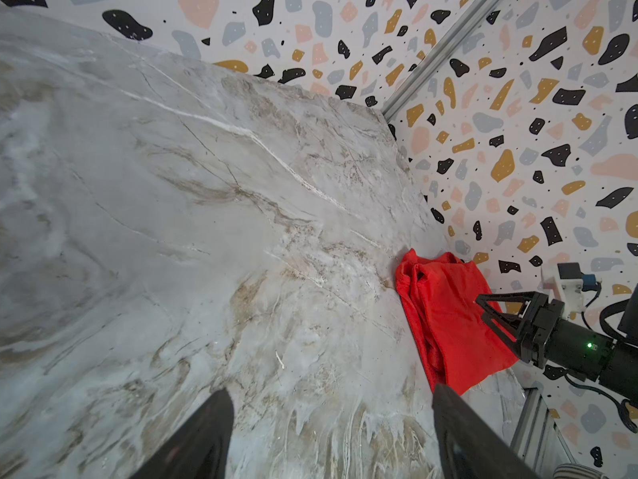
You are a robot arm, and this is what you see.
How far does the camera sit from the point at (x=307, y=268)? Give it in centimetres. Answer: Approx. 35.1 cm.
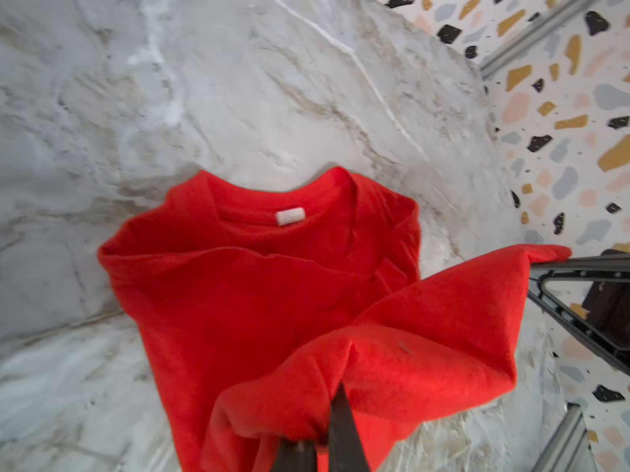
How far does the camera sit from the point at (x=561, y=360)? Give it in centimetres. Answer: Approx. 52.5 cm.
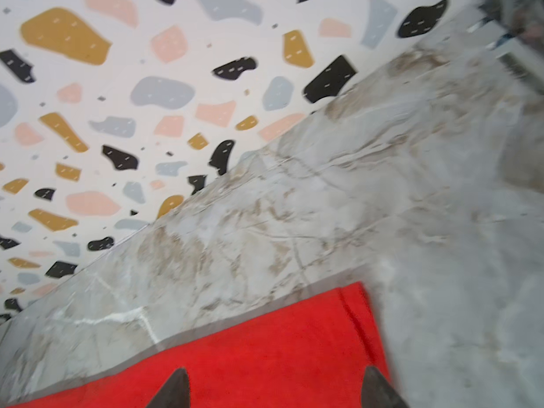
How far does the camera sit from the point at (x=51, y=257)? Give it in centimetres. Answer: Approx. 46.1 cm.
